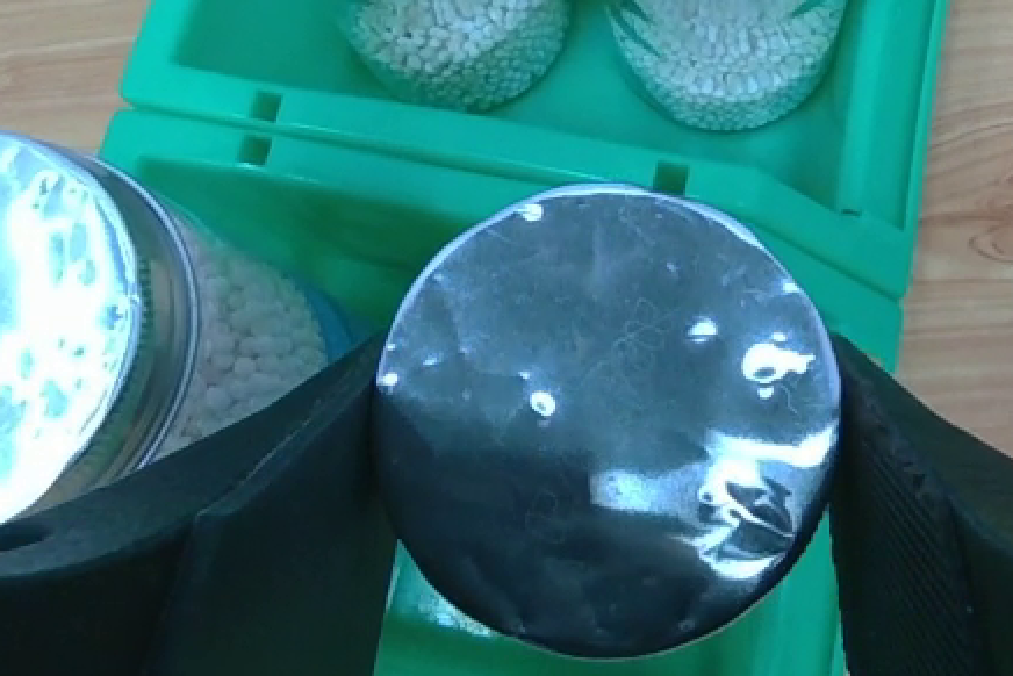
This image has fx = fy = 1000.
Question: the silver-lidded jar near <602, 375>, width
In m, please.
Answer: ~0.054 m

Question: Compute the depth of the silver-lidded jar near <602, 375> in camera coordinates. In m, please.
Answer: ~0.116 m

